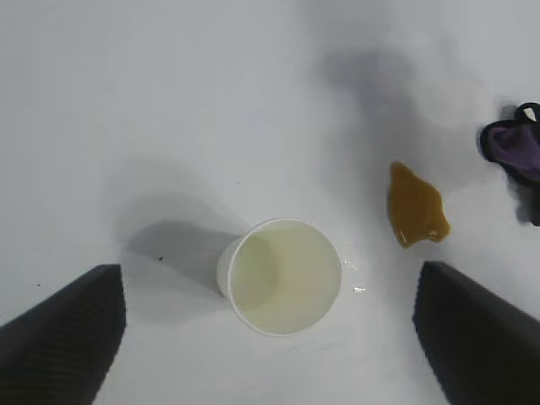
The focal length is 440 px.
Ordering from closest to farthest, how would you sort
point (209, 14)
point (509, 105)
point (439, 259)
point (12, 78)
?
point (12, 78) < point (209, 14) < point (439, 259) < point (509, 105)

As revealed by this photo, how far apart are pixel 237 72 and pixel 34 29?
0.462 ft

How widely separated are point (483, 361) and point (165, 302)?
0.790ft

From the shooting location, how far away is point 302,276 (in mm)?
306

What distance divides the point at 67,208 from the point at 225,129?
0.123 m

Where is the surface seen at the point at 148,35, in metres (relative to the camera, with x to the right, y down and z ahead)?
(-0.092, -0.115, 0.321)

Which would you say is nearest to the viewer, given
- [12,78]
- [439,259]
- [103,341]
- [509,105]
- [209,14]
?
[103,341]

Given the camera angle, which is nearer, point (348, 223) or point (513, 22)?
point (348, 223)

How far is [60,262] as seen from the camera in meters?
0.277

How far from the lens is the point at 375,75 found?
393mm

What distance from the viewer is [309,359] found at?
12.98 inches

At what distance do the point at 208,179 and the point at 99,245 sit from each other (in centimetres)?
8.6

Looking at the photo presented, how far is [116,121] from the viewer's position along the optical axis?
0.994 ft

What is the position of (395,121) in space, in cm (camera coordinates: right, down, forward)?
(10.8, -6.3, 39.4)

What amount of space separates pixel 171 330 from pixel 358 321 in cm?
14.7

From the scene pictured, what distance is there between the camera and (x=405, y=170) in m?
0.389

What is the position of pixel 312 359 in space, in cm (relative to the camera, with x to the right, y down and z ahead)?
(2.8, 12.7, 33.1)

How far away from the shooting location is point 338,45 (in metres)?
0.383

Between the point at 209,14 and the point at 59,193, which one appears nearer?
the point at 59,193

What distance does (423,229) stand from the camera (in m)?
0.386

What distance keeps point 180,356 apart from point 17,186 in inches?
6.00

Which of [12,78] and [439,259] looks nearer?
[12,78]

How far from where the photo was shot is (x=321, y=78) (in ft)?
1.219
